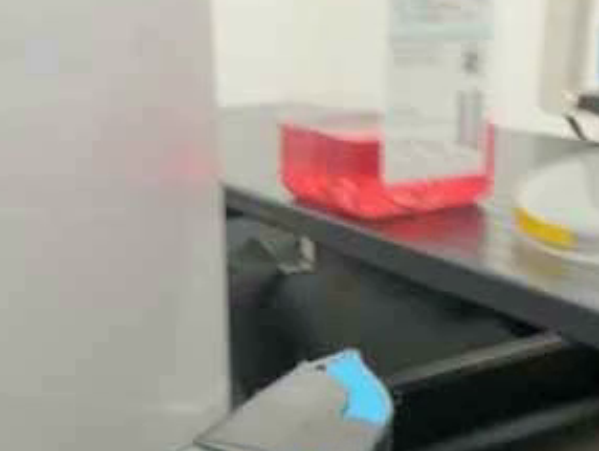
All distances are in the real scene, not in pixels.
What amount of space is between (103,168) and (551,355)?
1.051 ft

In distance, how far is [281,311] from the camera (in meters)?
0.79

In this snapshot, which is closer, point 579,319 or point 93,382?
point 579,319

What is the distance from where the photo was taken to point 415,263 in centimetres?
35.9

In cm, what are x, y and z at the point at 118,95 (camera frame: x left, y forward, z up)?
(7.4, 38.0, 5.3)

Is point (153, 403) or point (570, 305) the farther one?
point (153, 403)

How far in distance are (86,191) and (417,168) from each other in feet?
0.46

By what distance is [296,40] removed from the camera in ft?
1.40

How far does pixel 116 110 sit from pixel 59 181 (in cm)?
4.1

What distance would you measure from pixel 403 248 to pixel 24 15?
6.52 inches

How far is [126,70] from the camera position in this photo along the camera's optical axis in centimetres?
38.2

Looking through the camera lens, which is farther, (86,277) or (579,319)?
(86,277)

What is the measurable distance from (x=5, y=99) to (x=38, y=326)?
0.288 ft

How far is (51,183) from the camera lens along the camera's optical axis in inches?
13.95

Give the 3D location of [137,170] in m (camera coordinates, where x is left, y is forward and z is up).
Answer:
(0.069, 0.393, 0.023)

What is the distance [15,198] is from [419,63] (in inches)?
6.81

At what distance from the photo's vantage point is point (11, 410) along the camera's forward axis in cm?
35.1

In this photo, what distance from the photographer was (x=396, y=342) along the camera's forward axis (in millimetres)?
728

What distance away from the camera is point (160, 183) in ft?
1.34

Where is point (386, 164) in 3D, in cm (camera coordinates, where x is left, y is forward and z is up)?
(-3.6, 39.8, 2.5)

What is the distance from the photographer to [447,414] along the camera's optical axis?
1.758ft
